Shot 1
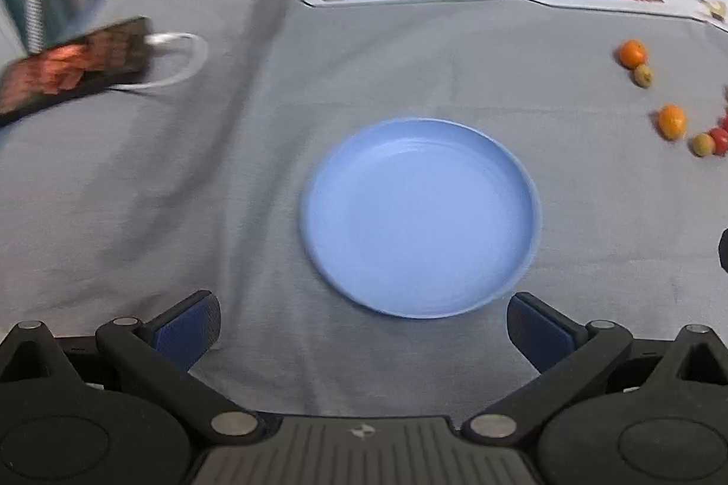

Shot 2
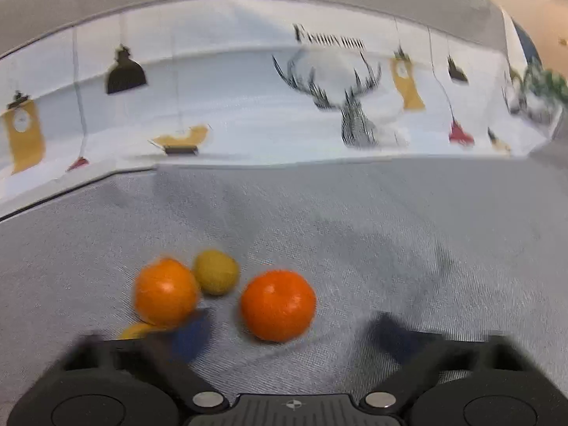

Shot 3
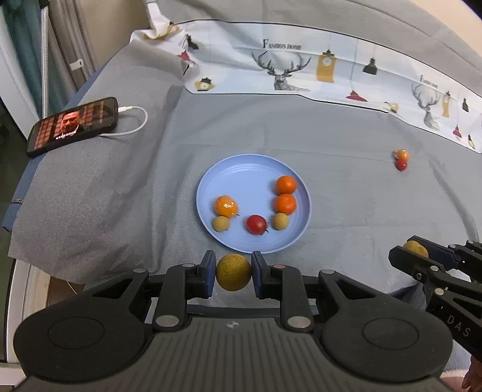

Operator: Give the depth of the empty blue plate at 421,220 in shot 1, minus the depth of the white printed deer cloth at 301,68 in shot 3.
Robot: -0.228 metres
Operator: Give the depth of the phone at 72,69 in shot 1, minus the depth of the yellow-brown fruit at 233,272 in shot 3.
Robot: 0.157 metres
